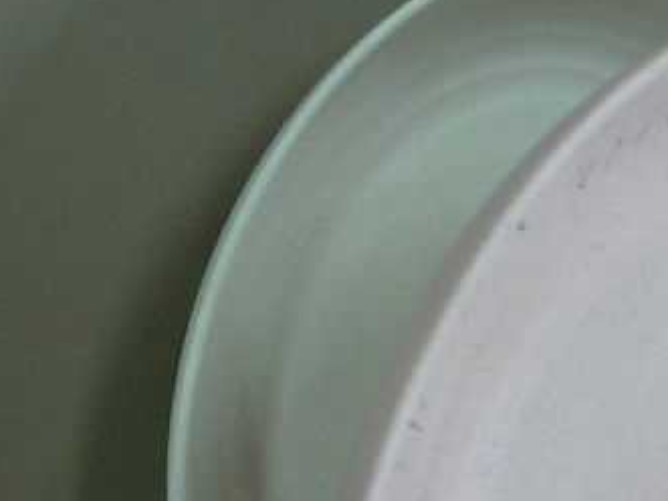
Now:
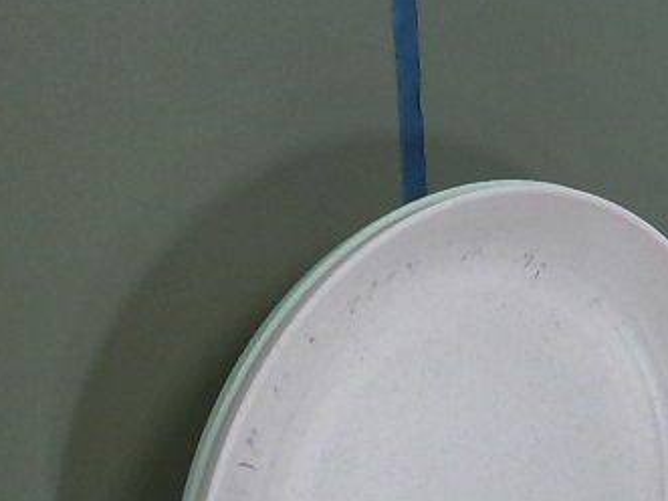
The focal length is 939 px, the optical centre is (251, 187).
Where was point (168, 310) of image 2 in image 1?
[176, 115]
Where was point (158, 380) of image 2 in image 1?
[165, 208]
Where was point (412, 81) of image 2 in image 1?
out of view
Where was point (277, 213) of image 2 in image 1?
out of view
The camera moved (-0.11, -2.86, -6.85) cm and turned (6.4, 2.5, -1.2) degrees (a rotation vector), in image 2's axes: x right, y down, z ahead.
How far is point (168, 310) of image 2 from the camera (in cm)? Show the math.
In image 1: (176, 115)
Lens distortion: small
Without the rotation = (176, 115) rotated by (-6.4, -2.5, 1.2) degrees = (135, 218)
Parallax in y = 218 - 310 = -92 px
Pixels from centre = 218 - 187 = 31 px
Depth = (focal length · move down - pixels from centre · move ahead) / parallax = (939 · (-2.86) - 31 · (-6.85)) / (-92) = (-2685.54 - (-212.35)) / (-92) = -2473.19 / (-92) = 26.9 cm
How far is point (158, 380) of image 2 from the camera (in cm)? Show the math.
In image 1: (165, 208)
Lens distortion: small
Without the rotation = (165, 208) rotated by (-6.4, -2.5, 1.2) degrees = (121, 312)
Parallax in y = 312 - 380 = -68 px
Pixels from centre = 312 - 187 = 125 px
Depth = (focal length · move down - pixels from centre · move ahead) / parallax = (939 · (-2.86) - 125 · (-6.85)) / (-68) = (-2685.54 - (-856.25)) / (-68) = -1829.29 / (-68) = 26.9 cm
